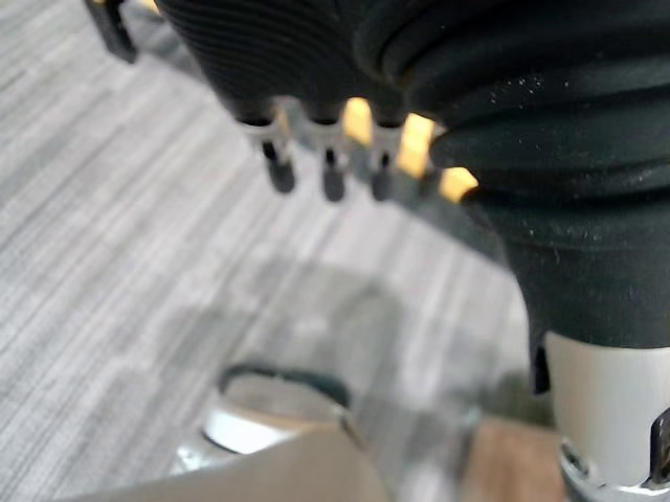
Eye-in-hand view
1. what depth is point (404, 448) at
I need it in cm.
47.3cm
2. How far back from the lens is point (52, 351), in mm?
401mm
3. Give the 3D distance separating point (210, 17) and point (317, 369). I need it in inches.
17.9in
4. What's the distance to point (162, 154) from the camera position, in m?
0.501m
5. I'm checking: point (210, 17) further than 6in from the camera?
No
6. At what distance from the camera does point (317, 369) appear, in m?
0.472m
